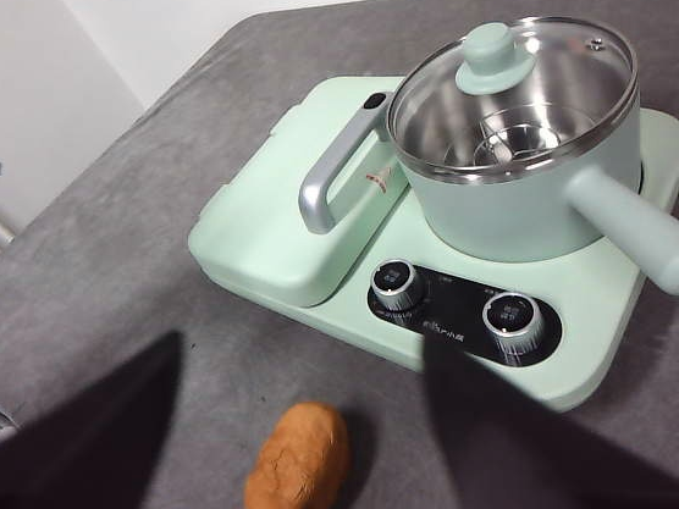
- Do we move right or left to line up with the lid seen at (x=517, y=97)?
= right
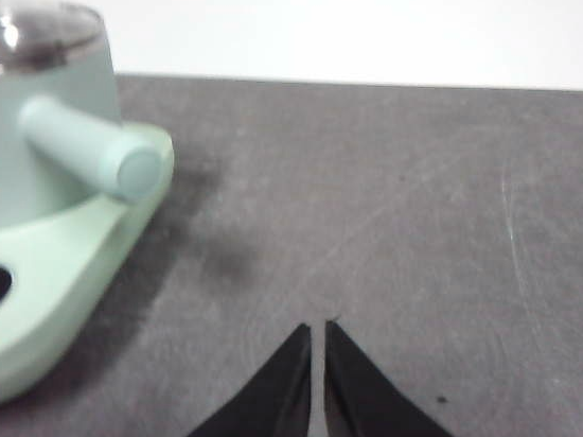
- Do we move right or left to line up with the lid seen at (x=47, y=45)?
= left
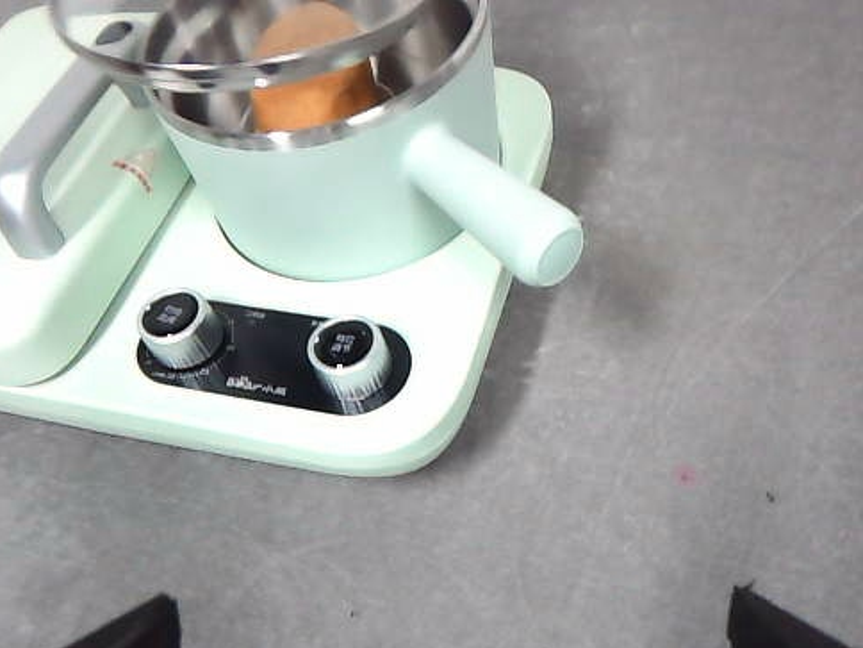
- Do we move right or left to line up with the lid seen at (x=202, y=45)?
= left
